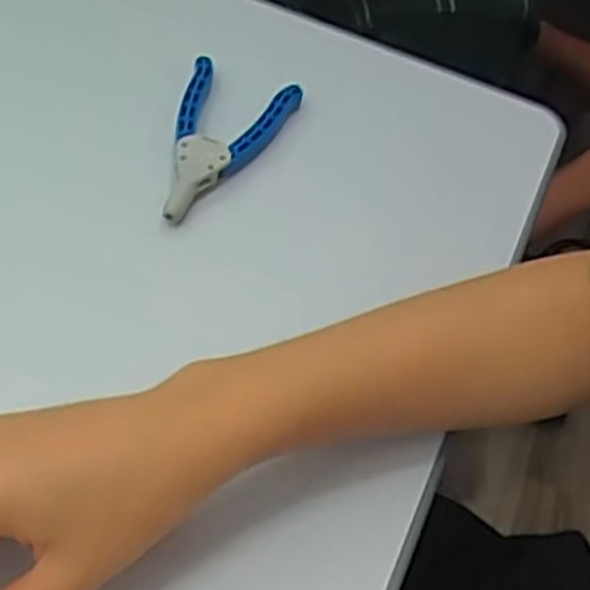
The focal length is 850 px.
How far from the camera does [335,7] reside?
648mm

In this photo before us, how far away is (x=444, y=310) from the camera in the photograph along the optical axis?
40.1cm

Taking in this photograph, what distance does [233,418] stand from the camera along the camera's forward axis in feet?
1.088

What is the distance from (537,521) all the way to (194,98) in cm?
84.5

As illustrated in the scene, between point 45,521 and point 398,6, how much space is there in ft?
1.575

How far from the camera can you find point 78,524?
12.05 inches

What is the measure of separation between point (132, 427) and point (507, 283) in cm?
19.8

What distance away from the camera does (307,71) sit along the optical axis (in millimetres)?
583

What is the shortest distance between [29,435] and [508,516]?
94.6 centimetres

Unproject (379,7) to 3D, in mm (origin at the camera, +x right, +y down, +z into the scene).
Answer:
(64, -218, 641)

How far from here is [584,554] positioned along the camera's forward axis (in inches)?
23.52

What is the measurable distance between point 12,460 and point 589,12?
1.123m

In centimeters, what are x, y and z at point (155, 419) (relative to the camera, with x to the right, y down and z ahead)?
(-5.4, 4.8, 32.9)

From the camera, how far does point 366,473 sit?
39.9cm

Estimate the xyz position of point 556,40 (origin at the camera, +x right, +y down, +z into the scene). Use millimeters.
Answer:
(290, -285, 966)

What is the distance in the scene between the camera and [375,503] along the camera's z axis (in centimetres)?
39.5

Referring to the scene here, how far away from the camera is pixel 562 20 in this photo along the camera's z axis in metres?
1.188
